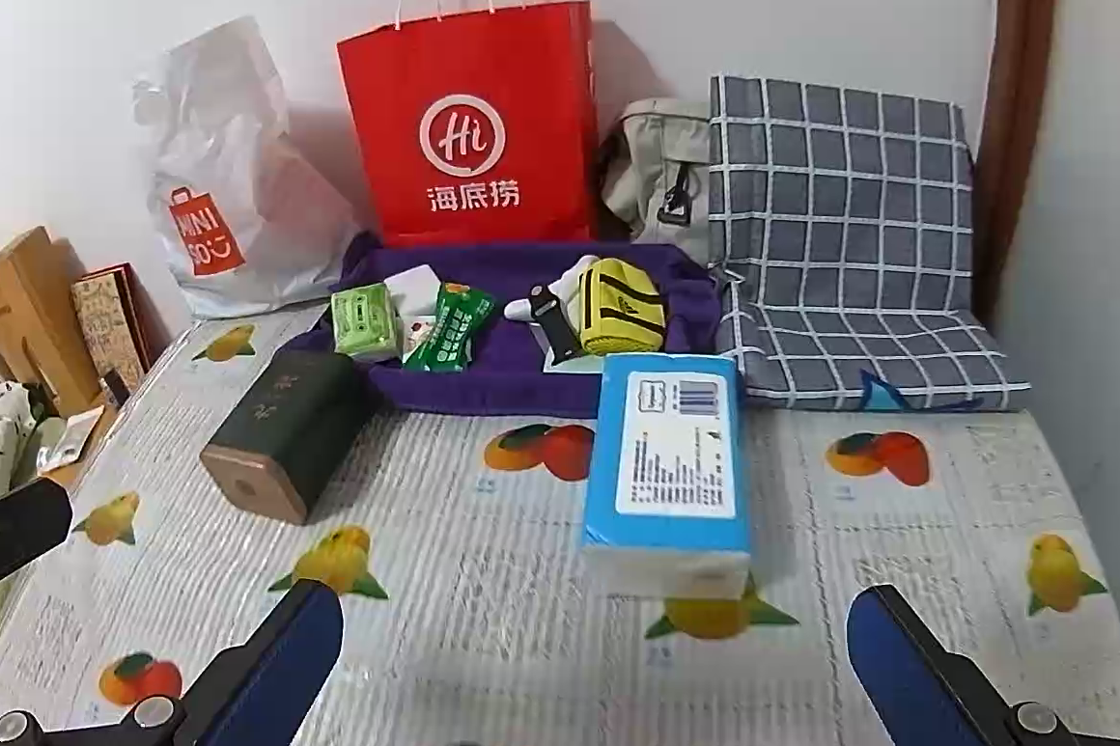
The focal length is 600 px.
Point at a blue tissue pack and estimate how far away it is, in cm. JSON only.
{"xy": [667, 523], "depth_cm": 30.7}
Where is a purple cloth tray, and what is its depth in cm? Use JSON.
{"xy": [500, 383], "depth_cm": 43.9}
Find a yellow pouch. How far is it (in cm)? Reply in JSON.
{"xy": [619, 300], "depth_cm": 48.5}
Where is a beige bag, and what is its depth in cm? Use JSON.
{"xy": [651, 166], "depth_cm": 54.7}
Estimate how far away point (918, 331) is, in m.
0.49
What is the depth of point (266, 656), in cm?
7.9
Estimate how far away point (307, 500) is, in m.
0.38
